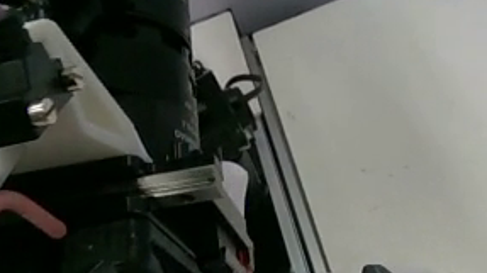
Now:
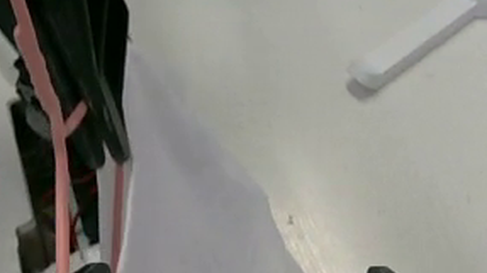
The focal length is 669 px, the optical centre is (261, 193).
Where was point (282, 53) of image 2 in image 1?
[438, 92]
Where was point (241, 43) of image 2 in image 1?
[391, 85]
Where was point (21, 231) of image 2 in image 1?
out of view
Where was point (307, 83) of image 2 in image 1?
[469, 122]
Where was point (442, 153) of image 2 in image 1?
out of view
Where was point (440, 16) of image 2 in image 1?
out of view
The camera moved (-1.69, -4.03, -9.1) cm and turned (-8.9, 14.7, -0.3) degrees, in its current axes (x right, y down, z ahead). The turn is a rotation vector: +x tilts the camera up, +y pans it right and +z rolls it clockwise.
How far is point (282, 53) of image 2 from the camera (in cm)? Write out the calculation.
Match in image 1: (438, 92)
Lens distortion: small
Corrected for the turn = (438, 92) rotated by (8.9, -14.7, 0.3) degrees = (266, -12)
Disparity in y = -12 - 53 = -65 px
Pixels from centre = -12 - 193 = -205 px
Depth = (focal length · move down - pixels from centre · move ahead) / disparity = (669 · (-4.03) - (-205) · (-9.1)) / (-65) = (-2696.07 - 1865.5) / (-65) = -4561.57 / (-65) = 70.2 cm
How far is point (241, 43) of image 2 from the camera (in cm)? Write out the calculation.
Match in image 1: (391, 85)
Lens distortion: small
Corrected for the turn = (391, 85) rotated by (8.9, -14.7, 0.3) degrees = (220, -23)
Disparity in y = -23 - 43 = -66 px
Pixels from centre = -23 - 193 = -216 px
Depth = (focal length · move down - pixels from centre · move ahead) / disparity = (669 · (-4.03) - (-216) · (-9.1)) / (-66) = (-2696.07 - 1965.6) / (-66) = -4661.67 / (-66) = 70.6 cm
